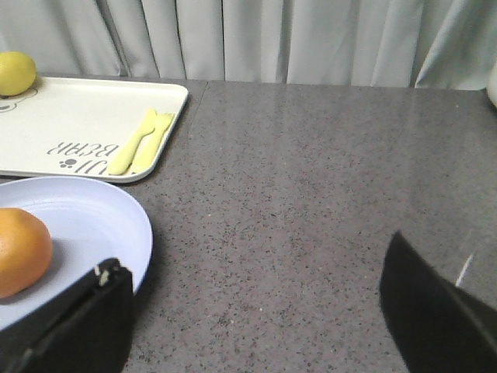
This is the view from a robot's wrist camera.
- What forward advance puts the fingertips level with the plate at (x=94, y=214)? No need to be exact.
- 249 millimeters or so.
- How far apart sideways are the gripper tips and the plate at (x=94, y=214), and in what direction? No need to be exact.
- Estimate: 157 millimeters left.
